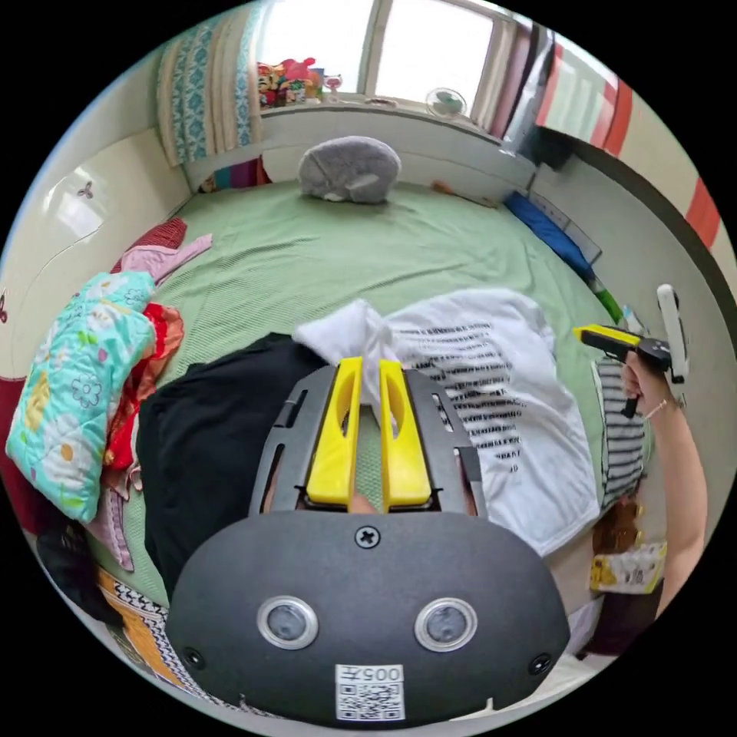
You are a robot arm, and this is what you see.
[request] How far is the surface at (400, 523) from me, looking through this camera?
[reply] About 0.051 meters.
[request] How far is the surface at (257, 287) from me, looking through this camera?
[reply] About 0.521 meters.
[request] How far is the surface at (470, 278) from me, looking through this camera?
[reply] About 0.637 meters.
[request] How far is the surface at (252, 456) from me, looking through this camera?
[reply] About 0.226 meters.
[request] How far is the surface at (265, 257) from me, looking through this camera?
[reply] About 0.583 meters.
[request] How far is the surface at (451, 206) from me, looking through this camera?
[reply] About 0.973 meters.
